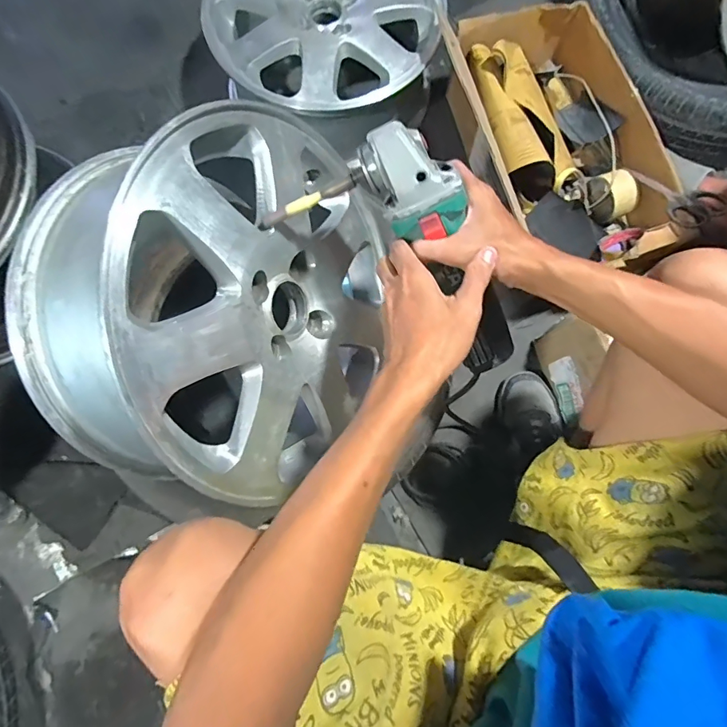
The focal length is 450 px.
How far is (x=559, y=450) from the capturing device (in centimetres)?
52.3

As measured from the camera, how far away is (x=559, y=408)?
2.480ft

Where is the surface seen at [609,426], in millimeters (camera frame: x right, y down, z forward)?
(256, 64, 474)

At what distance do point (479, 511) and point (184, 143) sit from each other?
648 millimetres

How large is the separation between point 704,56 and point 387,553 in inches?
42.05

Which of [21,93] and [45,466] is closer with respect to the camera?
[45,466]

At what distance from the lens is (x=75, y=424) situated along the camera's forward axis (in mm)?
445

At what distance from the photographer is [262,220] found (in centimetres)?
43.8

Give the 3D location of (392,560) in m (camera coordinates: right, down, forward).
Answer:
(0.030, 0.207, 0.486)

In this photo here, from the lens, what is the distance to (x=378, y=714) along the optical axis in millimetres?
326

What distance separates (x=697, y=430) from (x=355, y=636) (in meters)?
0.346

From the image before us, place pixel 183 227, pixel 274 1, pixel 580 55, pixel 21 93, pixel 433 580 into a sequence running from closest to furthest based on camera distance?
1. pixel 183 227
2. pixel 433 580
3. pixel 274 1
4. pixel 580 55
5. pixel 21 93

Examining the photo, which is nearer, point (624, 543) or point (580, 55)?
point (624, 543)

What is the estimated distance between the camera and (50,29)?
969 millimetres

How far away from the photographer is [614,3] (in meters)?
0.772

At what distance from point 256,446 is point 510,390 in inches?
18.83

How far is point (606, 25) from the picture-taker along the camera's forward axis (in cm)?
77.8

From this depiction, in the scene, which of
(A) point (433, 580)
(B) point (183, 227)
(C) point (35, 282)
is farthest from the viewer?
(A) point (433, 580)

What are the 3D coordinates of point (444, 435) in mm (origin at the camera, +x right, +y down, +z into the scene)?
(145, 127, 818)

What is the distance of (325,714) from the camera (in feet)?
1.016

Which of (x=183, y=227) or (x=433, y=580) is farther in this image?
(x=433, y=580)

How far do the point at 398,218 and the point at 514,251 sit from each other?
0.106 metres

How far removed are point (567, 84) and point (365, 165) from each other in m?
0.732
